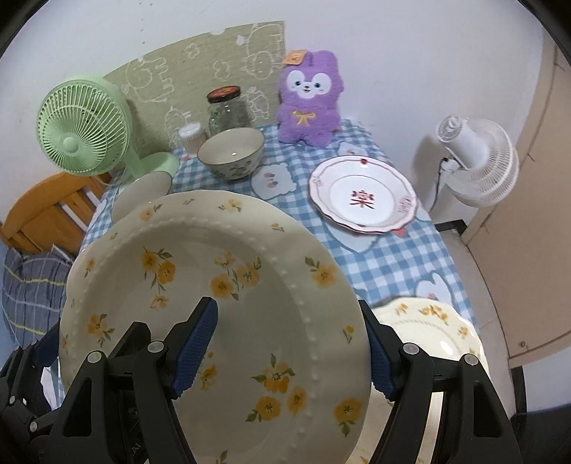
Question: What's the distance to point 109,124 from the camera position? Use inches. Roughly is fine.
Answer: 10 in

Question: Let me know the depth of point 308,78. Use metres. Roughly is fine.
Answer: 0.38 m

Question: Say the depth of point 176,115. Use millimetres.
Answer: 457 mm

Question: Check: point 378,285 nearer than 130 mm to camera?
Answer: No

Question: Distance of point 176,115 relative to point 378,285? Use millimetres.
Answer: 560 mm

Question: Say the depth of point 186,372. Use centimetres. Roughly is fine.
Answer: 7 cm

